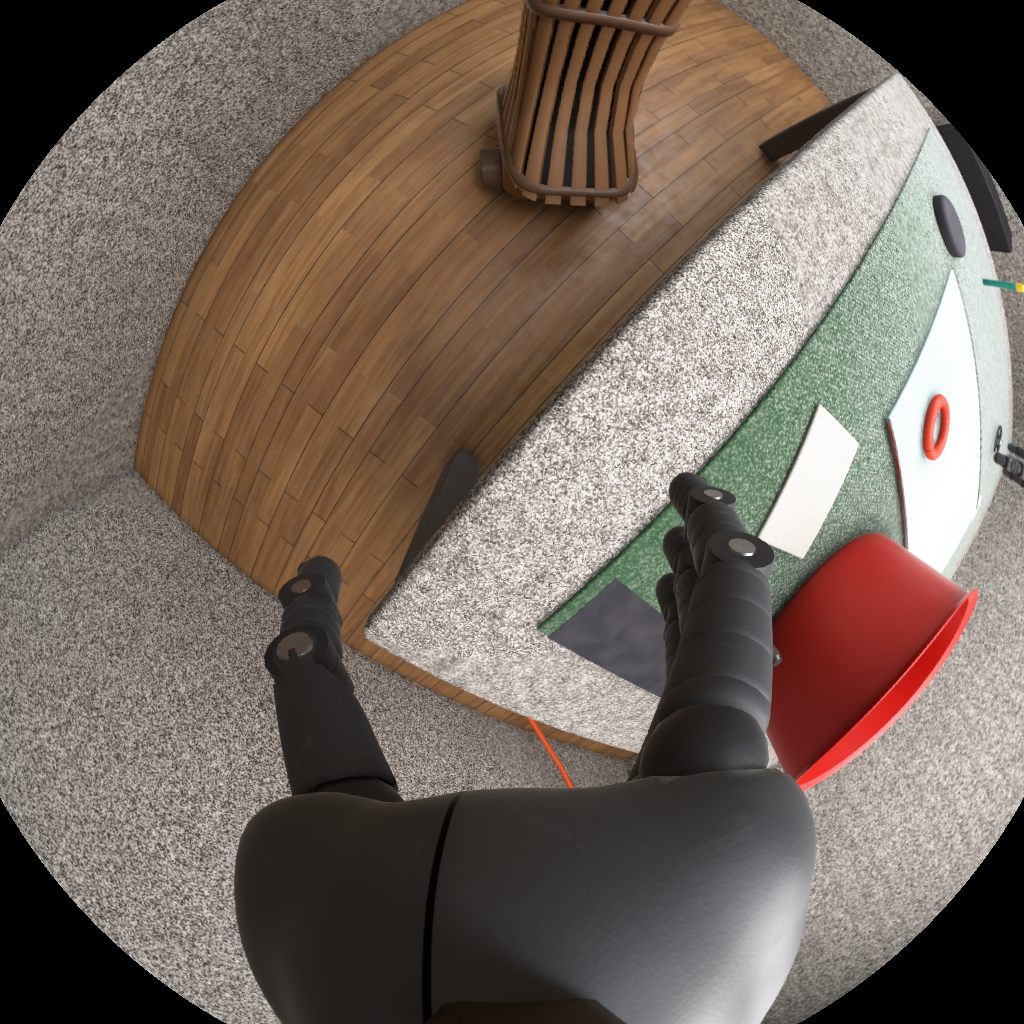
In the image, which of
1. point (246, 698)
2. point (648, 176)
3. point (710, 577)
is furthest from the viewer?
point (246, 698)

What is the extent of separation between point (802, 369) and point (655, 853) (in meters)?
0.48

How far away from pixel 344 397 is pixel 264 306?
482mm

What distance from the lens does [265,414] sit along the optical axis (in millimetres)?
1027

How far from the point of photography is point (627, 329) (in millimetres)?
300

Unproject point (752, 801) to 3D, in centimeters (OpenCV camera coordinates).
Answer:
(2.5, 3.0, 2.1)

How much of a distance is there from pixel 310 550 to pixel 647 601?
1.30m

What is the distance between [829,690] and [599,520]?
419 mm

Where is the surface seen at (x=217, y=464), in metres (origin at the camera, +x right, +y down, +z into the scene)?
(-1.204, -0.194, 1.085)

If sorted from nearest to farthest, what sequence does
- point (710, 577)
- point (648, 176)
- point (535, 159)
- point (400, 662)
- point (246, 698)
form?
1. point (710, 577)
2. point (535, 159)
3. point (648, 176)
4. point (246, 698)
5. point (400, 662)

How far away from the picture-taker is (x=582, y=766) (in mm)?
1833

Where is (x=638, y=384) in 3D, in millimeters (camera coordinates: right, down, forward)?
(125, -126, 320)

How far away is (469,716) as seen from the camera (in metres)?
1.65

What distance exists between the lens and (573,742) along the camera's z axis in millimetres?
1934

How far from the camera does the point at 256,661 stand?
1066mm

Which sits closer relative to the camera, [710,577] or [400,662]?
[710,577]

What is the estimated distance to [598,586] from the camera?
1.336 ft

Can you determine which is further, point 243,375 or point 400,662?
point 400,662

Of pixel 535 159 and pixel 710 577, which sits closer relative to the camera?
pixel 710 577

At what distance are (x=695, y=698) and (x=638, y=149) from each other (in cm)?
147.0

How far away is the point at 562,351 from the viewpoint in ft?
3.31

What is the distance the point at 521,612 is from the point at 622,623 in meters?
0.14

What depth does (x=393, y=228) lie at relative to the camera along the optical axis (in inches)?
31.83
